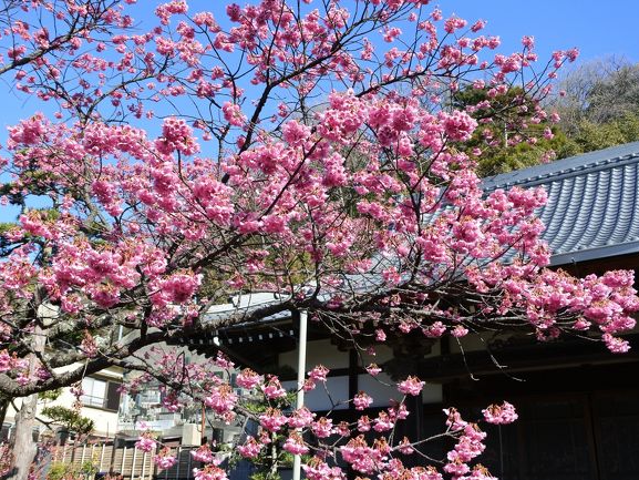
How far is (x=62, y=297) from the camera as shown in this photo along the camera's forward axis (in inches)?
159

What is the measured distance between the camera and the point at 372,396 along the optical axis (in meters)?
6.98

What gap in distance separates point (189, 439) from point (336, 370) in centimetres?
1201

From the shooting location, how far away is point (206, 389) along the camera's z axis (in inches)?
192

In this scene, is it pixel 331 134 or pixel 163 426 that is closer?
pixel 331 134

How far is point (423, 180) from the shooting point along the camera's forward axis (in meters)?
4.57

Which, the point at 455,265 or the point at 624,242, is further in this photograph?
the point at 624,242

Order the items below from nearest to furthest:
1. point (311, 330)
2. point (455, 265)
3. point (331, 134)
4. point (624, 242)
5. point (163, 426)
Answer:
point (331, 134), point (455, 265), point (624, 242), point (311, 330), point (163, 426)

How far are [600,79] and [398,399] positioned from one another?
2905cm

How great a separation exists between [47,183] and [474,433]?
678cm

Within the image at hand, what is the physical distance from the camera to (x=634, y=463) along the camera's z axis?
534 cm

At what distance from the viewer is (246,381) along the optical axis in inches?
180

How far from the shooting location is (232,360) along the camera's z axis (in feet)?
27.0

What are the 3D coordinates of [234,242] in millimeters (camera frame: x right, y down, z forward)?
(-582, 15, 4034)

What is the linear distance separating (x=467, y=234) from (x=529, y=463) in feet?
9.85

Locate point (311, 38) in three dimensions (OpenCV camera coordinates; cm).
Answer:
(-8, -210, 617)

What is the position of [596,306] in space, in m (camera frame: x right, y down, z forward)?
(2.01, 0.48, 4.36)

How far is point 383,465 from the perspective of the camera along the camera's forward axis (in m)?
4.56

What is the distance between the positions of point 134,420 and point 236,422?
20386 mm

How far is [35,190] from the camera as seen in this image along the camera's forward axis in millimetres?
8716

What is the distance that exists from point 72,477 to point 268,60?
28.9 feet

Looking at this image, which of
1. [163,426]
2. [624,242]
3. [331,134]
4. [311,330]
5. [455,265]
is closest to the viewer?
[331,134]

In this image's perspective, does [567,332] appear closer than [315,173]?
No
